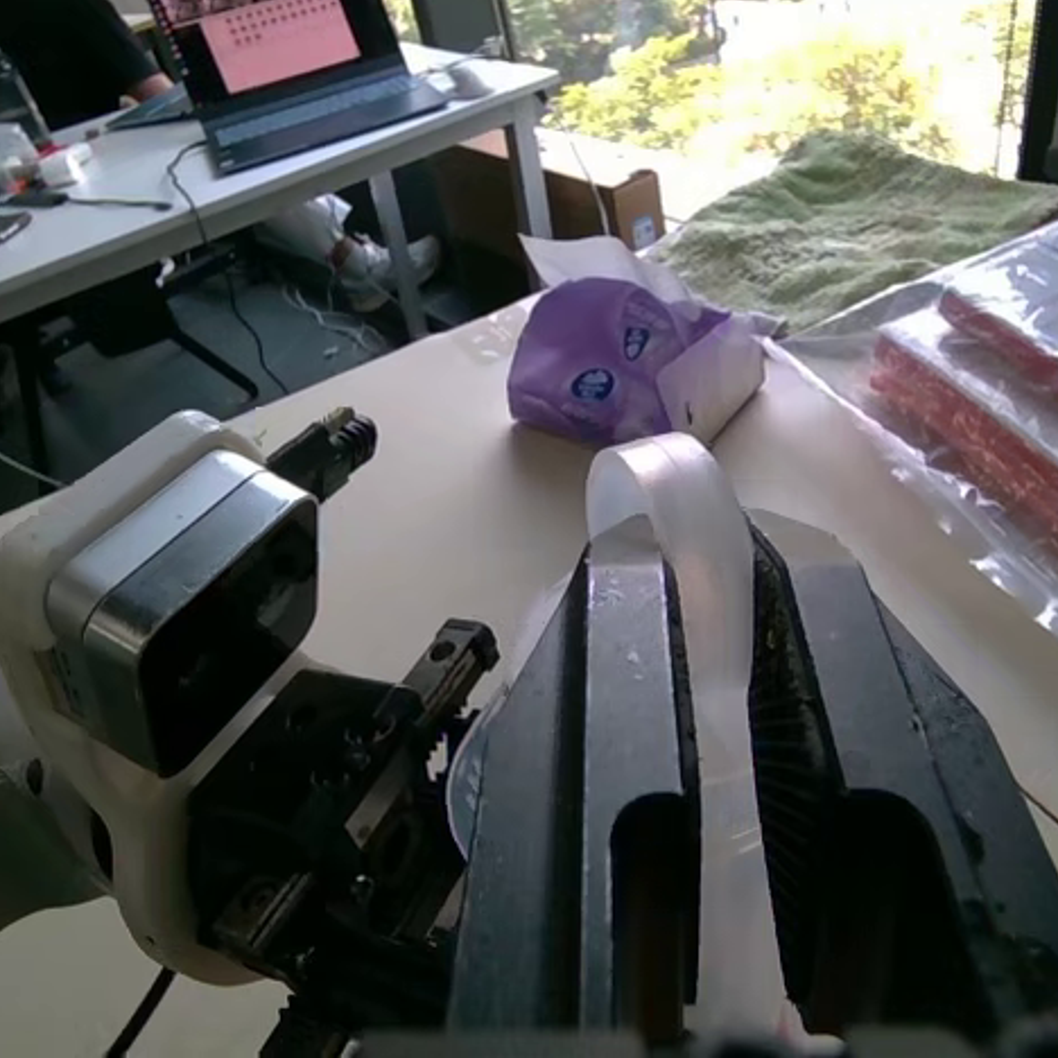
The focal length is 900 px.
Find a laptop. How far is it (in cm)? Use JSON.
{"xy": [288, 57], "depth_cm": 137.3}
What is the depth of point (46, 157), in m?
1.40
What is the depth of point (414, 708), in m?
0.18
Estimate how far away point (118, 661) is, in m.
0.12
